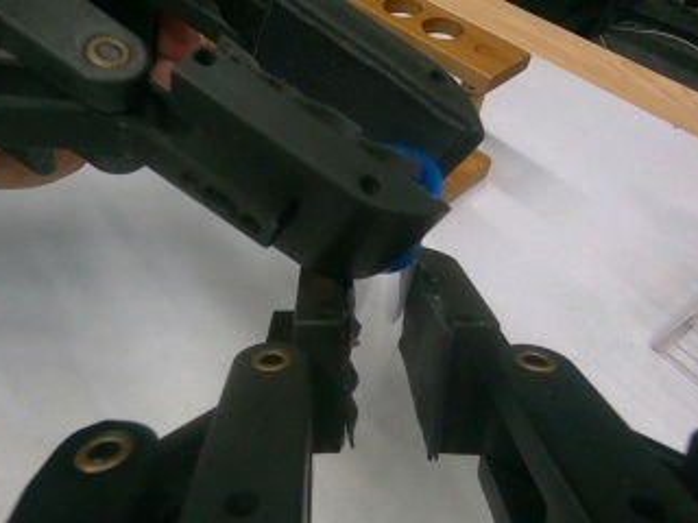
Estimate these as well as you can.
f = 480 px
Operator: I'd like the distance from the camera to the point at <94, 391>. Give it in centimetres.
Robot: 21.3 cm
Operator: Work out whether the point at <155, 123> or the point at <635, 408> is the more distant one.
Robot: the point at <635, 408>
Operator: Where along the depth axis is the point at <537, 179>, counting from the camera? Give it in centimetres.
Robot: 31.4 cm
